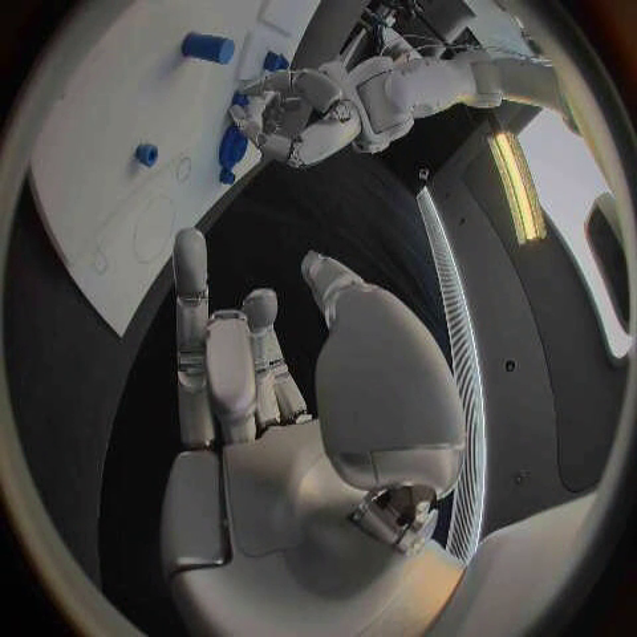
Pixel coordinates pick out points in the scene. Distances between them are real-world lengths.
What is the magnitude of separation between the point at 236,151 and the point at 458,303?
2331 millimetres

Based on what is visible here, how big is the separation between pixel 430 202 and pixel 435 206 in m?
0.192

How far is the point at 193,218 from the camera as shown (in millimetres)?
207

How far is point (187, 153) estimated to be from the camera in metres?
0.131

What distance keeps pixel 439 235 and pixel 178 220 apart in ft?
9.865

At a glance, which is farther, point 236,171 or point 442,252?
point 442,252

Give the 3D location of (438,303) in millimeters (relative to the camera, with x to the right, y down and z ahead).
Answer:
(1478, -141, 1806)

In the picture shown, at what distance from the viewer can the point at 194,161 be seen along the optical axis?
14.8 centimetres

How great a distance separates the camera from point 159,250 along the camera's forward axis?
16.0cm

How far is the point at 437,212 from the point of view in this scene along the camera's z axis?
2.293m

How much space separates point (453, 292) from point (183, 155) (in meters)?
2.474

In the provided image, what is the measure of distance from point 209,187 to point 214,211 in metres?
0.083

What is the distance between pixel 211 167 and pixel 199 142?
0.172 feet

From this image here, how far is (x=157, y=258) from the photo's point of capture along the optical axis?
160 mm

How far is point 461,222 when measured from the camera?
1.839 meters

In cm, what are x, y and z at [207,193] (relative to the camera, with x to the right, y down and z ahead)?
(-15.8, -14.9, 21.3)

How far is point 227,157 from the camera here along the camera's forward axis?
0.197 m

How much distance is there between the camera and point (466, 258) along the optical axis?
5.525ft

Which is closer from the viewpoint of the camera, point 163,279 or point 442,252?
point 163,279

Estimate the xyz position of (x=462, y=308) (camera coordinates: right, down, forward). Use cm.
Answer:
(169.6, -8.7, 161.4)
